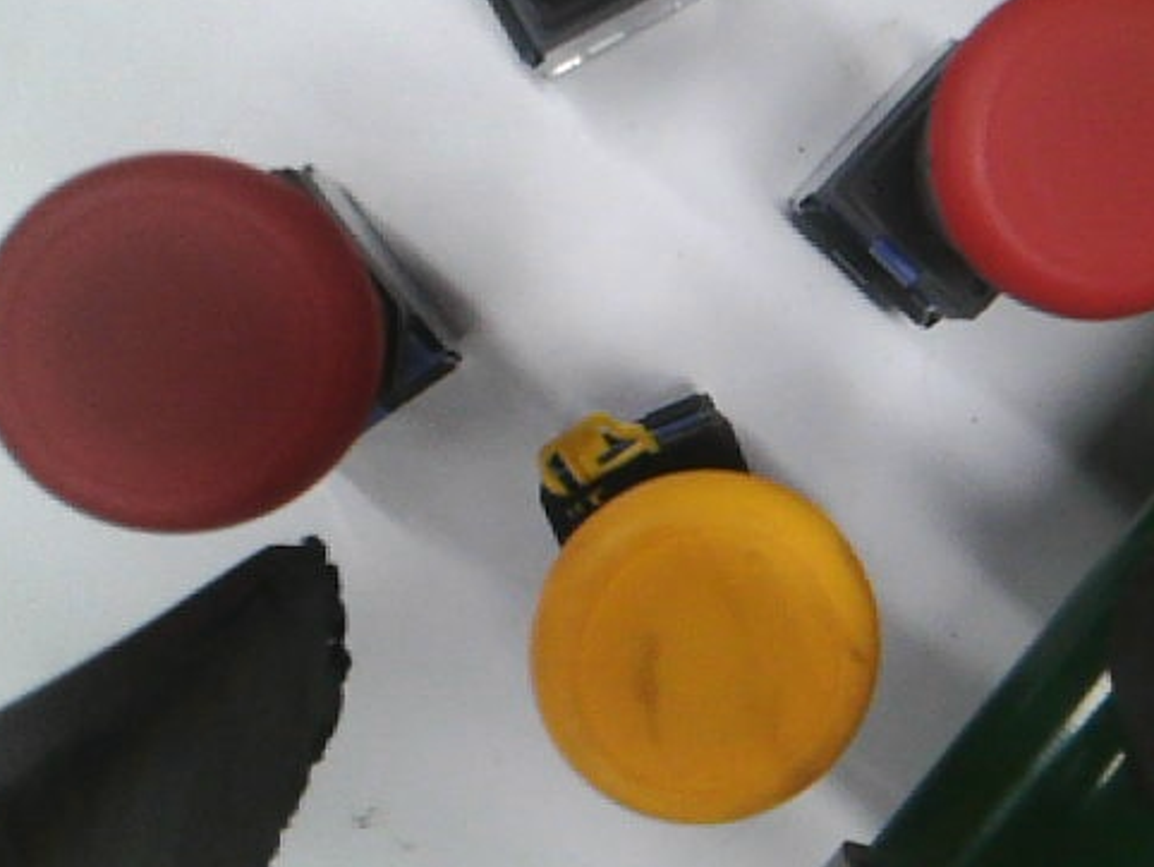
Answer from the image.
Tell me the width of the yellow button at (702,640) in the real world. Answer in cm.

3.7

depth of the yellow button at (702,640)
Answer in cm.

12.6

